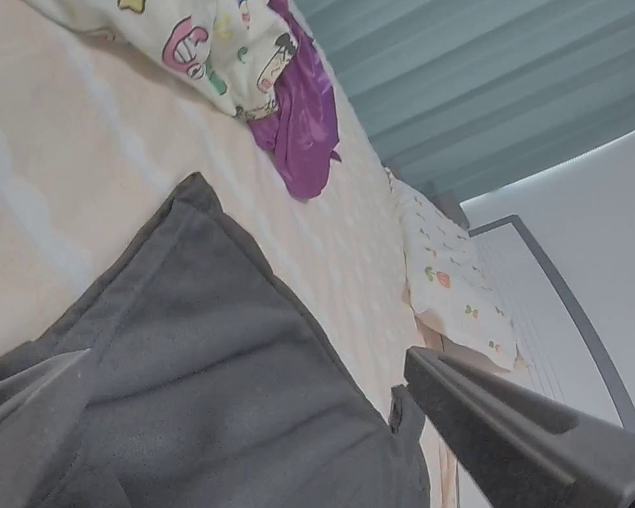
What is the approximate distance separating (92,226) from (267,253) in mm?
153

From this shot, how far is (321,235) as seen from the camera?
0.398 meters

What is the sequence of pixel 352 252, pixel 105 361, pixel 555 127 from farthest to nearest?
pixel 555 127
pixel 352 252
pixel 105 361

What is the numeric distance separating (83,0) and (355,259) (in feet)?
1.452

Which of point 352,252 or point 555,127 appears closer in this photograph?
point 352,252

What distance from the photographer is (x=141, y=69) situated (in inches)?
7.07

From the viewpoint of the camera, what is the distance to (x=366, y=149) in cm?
103.2

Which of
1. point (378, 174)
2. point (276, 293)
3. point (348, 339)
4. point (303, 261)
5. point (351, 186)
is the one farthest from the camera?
point (378, 174)

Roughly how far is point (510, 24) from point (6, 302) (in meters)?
1.768

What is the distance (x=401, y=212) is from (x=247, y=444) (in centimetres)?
98.0

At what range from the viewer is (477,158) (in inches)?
61.97

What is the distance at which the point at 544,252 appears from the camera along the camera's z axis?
115.2 cm

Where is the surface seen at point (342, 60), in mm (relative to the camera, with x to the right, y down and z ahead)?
(141, -859, 1374)

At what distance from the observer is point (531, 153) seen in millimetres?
1511

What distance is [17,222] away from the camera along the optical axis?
97 mm

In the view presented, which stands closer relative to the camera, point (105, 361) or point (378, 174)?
point (105, 361)

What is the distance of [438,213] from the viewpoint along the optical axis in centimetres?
127.6

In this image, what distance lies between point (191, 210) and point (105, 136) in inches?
2.59

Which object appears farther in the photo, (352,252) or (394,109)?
(394,109)

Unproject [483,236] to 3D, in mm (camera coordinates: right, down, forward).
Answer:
(694, -55, 1379)

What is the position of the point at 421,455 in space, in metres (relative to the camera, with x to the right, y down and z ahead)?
(0.173, 0.320, 0.510)

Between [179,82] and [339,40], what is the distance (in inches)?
54.64

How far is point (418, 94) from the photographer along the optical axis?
1434 mm
